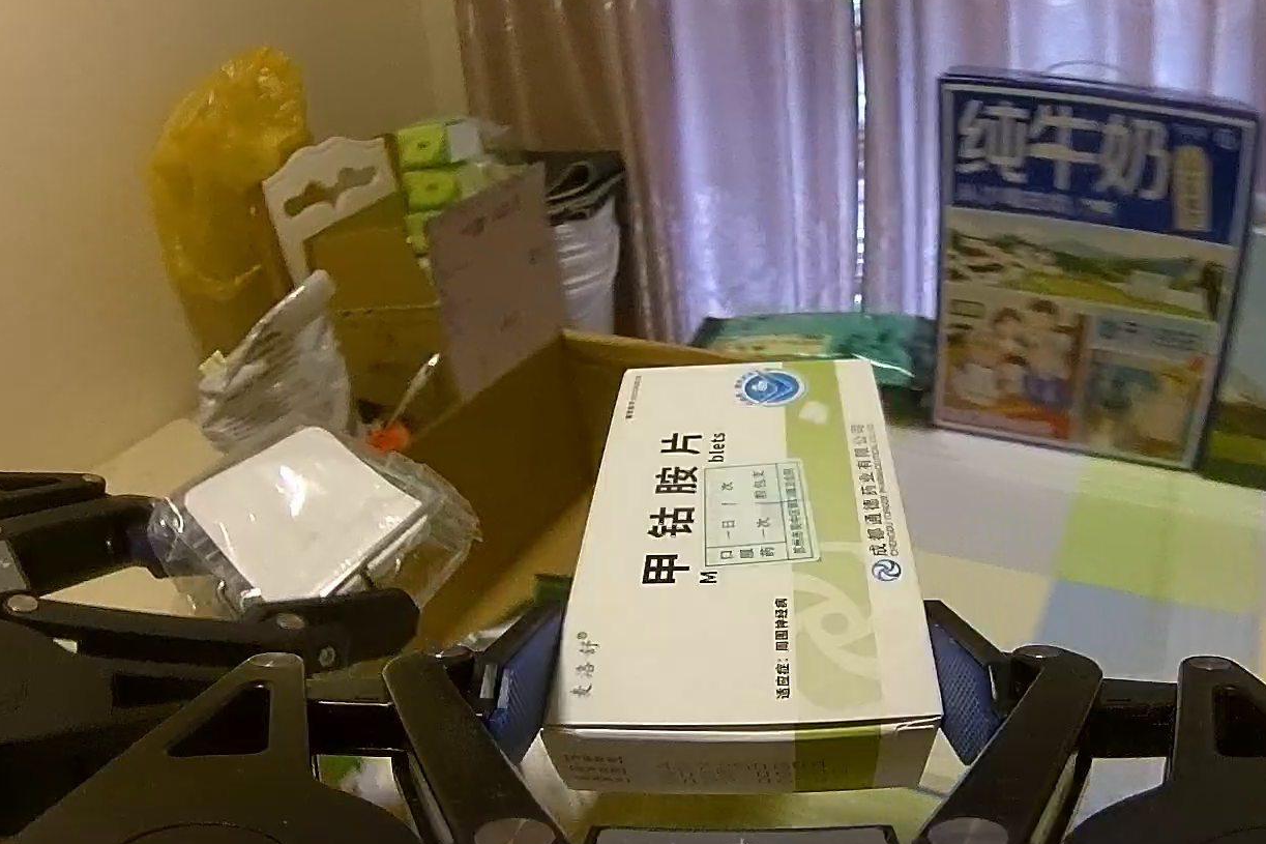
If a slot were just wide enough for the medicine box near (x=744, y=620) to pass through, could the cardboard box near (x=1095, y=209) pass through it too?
no
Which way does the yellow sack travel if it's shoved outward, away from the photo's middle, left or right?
left
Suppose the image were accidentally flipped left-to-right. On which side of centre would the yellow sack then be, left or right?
right
